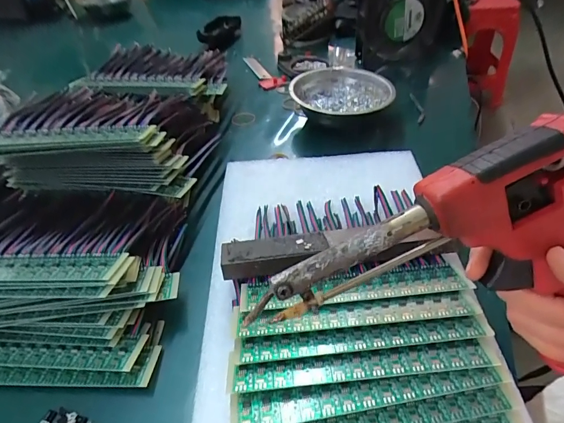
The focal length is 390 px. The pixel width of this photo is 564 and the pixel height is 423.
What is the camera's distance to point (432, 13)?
1.746ft

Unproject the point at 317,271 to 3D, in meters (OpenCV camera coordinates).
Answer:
(0.017, 0.030, 0.190)

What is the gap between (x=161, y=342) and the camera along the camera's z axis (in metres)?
0.301

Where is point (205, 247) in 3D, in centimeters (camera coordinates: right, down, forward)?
(-7.1, 3.3, 35.9)

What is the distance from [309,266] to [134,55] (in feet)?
1.605

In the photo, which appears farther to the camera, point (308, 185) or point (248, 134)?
point (248, 134)

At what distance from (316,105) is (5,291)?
38.5 cm

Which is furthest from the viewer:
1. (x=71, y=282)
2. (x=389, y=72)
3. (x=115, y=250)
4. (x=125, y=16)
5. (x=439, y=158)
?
(x=125, y=16)

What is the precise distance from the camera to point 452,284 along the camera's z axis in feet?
0.900

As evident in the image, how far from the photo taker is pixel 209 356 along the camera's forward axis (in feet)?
0.895

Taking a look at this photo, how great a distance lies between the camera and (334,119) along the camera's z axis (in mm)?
443

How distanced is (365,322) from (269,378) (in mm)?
71

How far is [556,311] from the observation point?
207 millimetres

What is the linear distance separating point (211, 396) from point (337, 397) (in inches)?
3.28

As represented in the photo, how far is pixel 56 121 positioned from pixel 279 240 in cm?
25.3

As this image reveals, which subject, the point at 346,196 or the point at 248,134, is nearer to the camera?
the point at 346,196

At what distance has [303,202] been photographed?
37.4 cm

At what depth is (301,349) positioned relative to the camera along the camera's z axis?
0.815 feet

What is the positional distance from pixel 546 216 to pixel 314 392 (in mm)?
159

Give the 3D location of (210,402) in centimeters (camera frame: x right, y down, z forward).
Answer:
(-4.6, 12.3, 25.0)

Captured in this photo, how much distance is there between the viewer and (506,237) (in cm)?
19.2

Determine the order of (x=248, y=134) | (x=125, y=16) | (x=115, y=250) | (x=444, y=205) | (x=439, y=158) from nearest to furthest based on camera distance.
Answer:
1. (x=444, y=205)
2. (x=115, y=250)
3. (x=248, y=134)
4. (x=439, y=158)
5. (x=125, y=16)

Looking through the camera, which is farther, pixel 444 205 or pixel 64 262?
pixel 64 262
